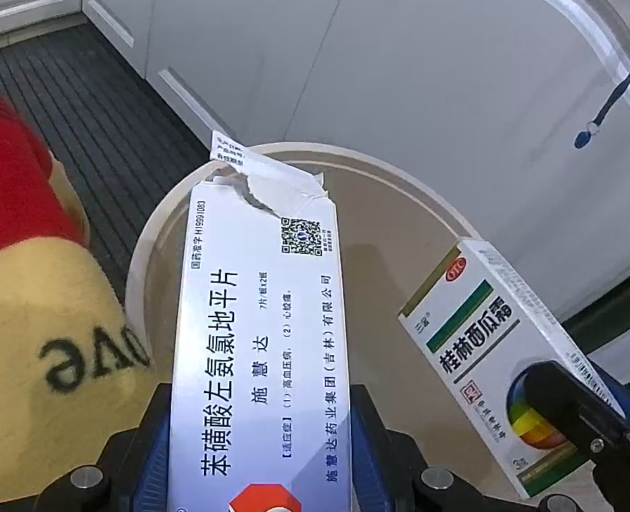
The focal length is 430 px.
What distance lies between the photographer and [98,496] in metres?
0.064

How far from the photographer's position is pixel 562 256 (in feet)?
1.325

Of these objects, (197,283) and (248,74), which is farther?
(248,74)

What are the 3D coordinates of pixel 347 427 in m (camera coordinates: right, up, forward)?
(0.009, -0.044, 0.105)

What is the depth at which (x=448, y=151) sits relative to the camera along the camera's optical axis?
18.20 inches

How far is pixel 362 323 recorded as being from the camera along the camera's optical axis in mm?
442

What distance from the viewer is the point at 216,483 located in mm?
91

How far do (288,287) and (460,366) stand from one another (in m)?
0.091

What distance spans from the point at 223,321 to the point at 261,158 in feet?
0.181

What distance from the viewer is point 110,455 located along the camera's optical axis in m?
0.078

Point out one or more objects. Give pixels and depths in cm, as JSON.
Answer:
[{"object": "round beige trash bin", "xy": [415, 200], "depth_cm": 33.7}]

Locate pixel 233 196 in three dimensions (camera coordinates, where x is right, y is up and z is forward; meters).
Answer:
(-0.024, 0.018, 0.128)

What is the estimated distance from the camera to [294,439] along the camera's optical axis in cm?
10.0

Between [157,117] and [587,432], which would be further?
[157,117]

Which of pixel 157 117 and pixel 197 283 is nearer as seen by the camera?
pixel 197 283

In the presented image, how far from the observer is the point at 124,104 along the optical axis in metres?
0.903

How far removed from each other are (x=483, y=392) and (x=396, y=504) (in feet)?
0.335

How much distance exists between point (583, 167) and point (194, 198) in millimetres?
378
